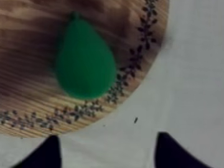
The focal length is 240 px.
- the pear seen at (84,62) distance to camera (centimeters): 21.7
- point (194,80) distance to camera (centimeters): 30.9
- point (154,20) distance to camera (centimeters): 26.3
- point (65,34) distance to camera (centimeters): 23.6
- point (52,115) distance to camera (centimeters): 27.1
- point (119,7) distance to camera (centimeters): 25.5
